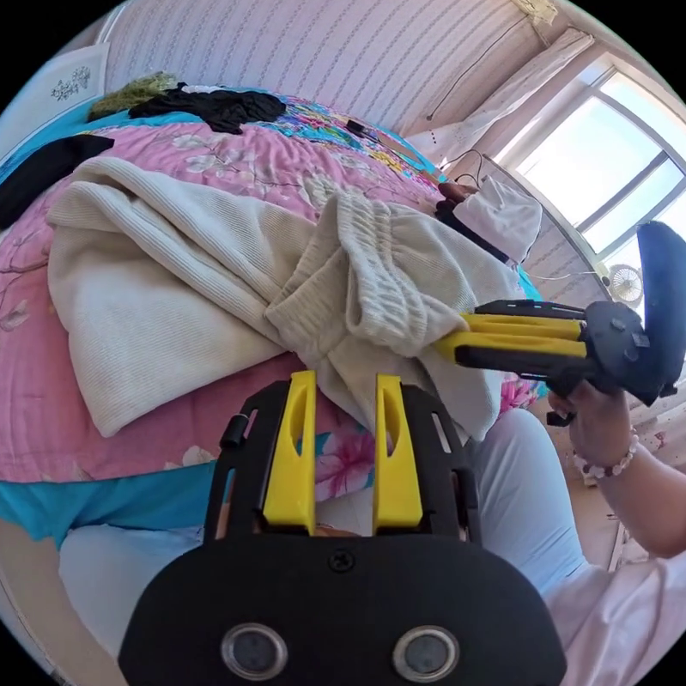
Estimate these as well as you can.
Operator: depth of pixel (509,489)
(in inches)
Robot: Approx. 14.3 inches.
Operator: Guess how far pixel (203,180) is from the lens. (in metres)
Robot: Approx. 0.406 metres.
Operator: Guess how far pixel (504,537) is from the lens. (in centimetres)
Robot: Approx. 29.9 centimetres.
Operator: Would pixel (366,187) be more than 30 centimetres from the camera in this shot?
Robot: Yes.
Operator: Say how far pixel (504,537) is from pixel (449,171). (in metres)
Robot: Approx. 3.112 metres.
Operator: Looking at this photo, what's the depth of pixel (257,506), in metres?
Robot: Approx. 0.057 metres.
